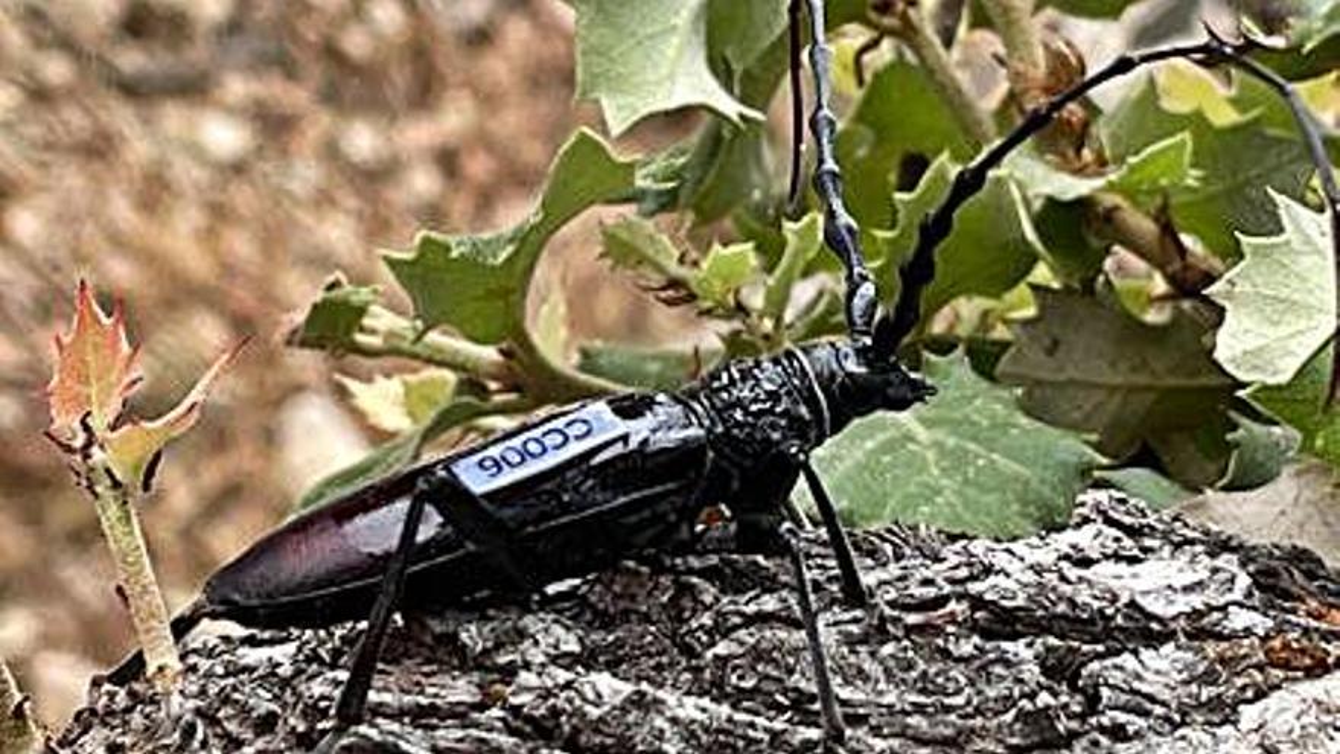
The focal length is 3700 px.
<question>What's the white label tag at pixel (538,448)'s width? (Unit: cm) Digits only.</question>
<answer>0.3</answer>
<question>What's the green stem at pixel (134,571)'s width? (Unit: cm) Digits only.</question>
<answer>0.2</answer>
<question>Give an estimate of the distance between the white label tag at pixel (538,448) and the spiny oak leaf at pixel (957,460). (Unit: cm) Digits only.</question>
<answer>3.3</answer>
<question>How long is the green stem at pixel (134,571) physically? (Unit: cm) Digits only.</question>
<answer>1.5</answer>
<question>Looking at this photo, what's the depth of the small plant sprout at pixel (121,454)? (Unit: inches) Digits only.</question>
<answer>8.9</answer>
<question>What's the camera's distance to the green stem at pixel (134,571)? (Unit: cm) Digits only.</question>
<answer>22.7</answer>
